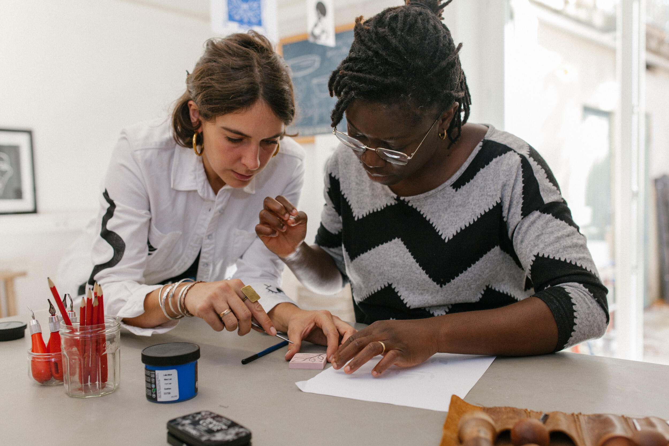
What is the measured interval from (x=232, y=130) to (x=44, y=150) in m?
2.18

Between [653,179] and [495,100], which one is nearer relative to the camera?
[495,100]

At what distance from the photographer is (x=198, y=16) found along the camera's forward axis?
3014mm

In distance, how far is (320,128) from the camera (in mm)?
3055

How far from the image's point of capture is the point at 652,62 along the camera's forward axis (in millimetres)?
4328

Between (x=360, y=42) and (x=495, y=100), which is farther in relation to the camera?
(x=495, y=100)

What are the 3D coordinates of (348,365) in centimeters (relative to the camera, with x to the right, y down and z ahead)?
(2, 26, 89)

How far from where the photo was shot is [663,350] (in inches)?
145

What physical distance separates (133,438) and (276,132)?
0.80 metres

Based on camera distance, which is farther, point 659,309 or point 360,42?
point 659,309

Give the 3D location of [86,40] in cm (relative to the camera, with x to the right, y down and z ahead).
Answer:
(-148, -109, 294)

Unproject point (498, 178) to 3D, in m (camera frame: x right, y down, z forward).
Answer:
(0.38, -0.10, 1.15)

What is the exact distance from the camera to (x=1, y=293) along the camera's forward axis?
2.73m

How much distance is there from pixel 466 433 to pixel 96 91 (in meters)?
3.09

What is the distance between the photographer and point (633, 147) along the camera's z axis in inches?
113

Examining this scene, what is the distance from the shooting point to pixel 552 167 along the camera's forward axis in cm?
287

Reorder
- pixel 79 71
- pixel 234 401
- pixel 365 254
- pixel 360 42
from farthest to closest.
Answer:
pixel 79 71
pixel 365 254
pixel 360 42
pixel 234 401

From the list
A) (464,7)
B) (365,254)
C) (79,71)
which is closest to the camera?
(365,254)

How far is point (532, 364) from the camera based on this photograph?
0.94m

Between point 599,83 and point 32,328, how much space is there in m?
3.26

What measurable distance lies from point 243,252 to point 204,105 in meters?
0.49

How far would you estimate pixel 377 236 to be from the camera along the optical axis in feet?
4.29

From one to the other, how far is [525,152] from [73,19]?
2.81m
